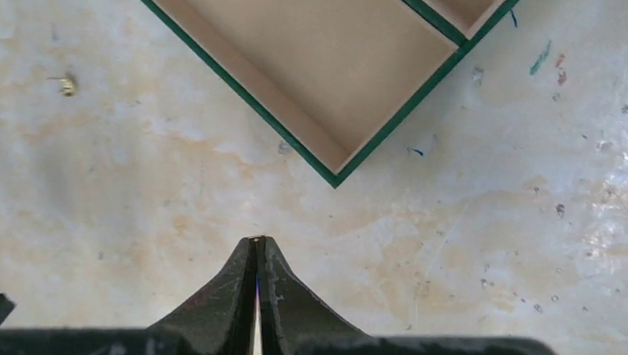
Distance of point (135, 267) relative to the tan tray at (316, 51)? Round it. 19 centimetres.
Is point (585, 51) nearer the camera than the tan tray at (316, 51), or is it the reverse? Point (585, 51).
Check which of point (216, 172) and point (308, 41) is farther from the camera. Point (216, 172).
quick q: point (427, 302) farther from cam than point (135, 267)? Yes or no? No.
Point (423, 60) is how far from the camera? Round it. 16 centimetres.
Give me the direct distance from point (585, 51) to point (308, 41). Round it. 9 centimetres.
